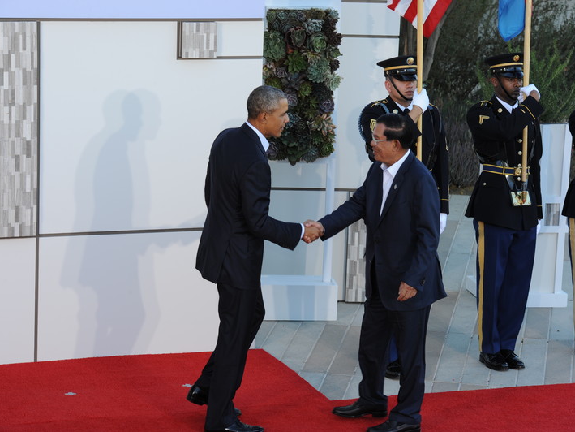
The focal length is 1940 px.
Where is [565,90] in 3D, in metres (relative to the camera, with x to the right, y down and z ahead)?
(3.37, -1.52, 23.48)

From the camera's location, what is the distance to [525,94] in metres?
11.3

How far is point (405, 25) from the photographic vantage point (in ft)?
87.6

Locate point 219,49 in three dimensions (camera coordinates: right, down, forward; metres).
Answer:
(-0.39, -0.96, 11.14)

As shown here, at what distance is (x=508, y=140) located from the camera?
36.7 ft

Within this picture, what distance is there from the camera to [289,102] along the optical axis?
12656mm

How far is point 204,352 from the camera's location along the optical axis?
38.4 ft

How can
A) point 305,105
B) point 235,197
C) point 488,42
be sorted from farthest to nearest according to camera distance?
point 488,42
point 305,105
point 235,197

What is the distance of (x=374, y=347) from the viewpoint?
30.8 ft

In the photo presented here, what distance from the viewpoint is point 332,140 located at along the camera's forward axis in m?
13.0

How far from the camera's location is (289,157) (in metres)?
12.9

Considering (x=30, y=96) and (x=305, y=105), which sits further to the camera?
(x=305, y=105)

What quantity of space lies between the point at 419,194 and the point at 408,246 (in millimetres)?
280

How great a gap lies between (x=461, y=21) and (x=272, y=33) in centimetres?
1591

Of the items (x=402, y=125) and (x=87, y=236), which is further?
(x=87, y=236)

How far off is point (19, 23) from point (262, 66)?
1.91m

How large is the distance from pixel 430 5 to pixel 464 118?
13.4 meters

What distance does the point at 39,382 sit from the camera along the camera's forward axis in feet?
34.1

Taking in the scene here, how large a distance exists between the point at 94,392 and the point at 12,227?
1.14 metres

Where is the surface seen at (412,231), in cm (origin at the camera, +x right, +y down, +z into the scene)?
(58, 7, 895)

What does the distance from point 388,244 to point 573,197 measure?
322 centimetres

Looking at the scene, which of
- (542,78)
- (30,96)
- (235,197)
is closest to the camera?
(235,197)
